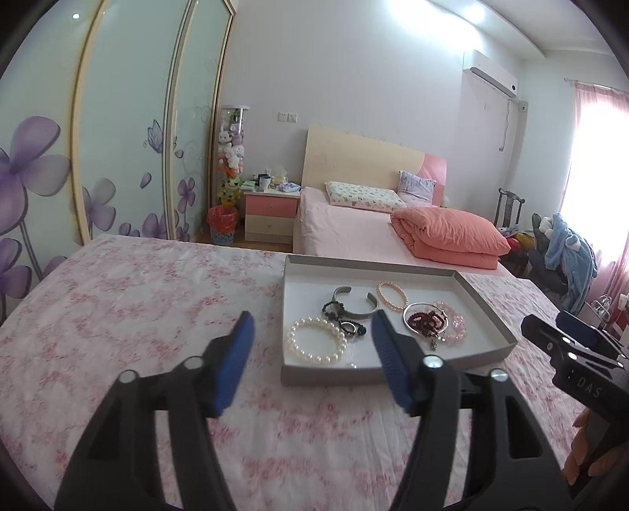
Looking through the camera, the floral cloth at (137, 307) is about 25.2 centimetres away.
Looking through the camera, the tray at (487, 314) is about 31.1 centimetres away.
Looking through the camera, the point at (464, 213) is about 133.0 centimetres away.
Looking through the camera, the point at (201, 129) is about 161.6 centimetres away.
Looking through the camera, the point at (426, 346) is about 27.2 centimetres away.
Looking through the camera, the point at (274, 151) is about 205.7 centimetres away.
